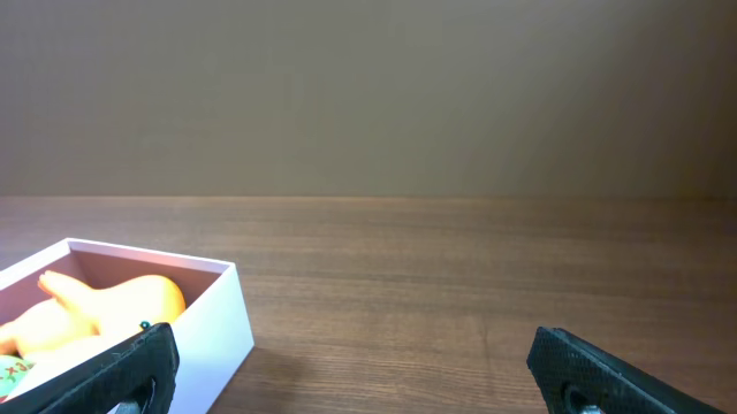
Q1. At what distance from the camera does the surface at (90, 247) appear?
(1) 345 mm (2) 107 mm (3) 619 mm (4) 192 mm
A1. (1)

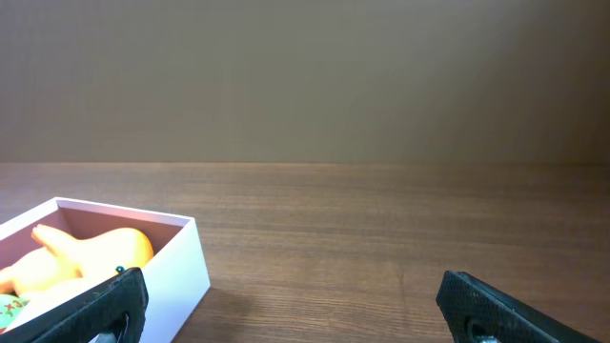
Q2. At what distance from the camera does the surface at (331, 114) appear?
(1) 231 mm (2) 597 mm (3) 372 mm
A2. (2)

